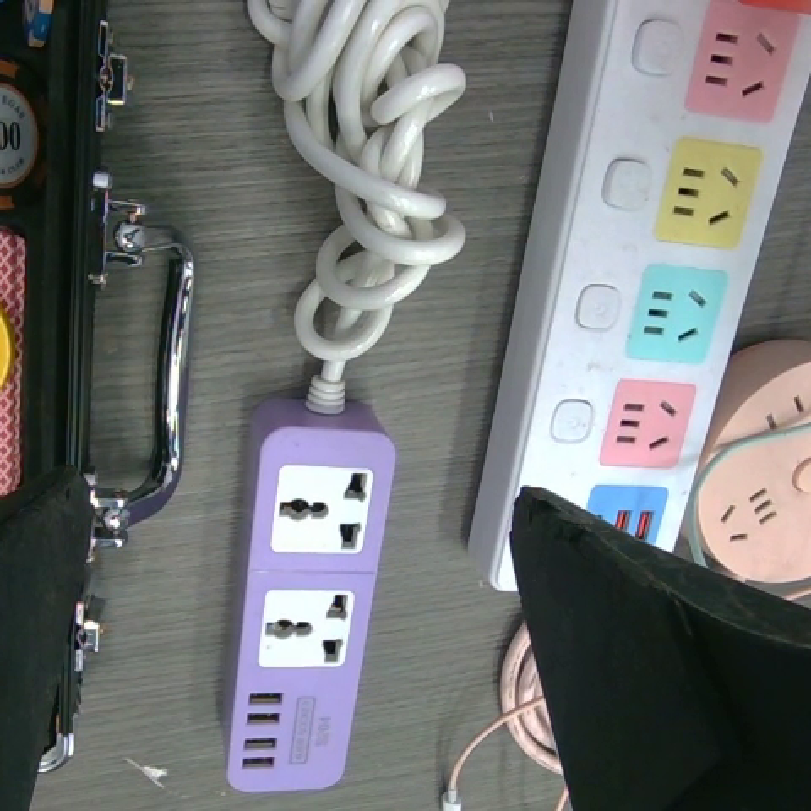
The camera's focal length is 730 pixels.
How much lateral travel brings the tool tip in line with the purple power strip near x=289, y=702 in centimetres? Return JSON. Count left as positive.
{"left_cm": 0.8}
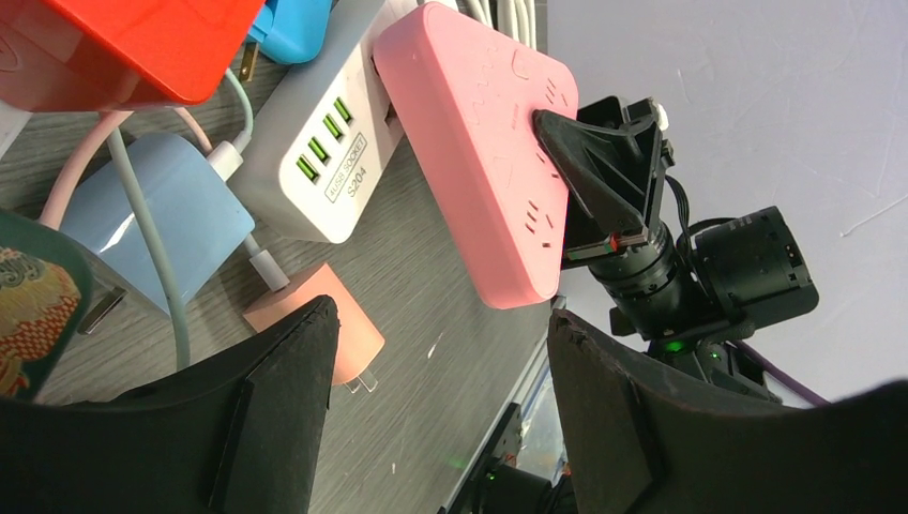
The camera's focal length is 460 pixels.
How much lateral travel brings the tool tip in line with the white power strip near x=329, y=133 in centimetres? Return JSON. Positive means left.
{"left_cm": 4.6}
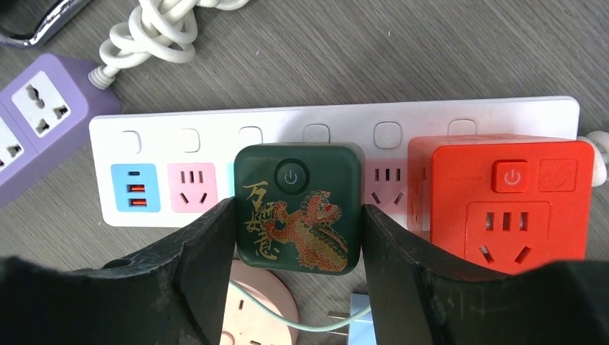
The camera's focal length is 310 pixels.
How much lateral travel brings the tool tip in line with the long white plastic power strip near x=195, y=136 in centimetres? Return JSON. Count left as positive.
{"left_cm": 6.8}
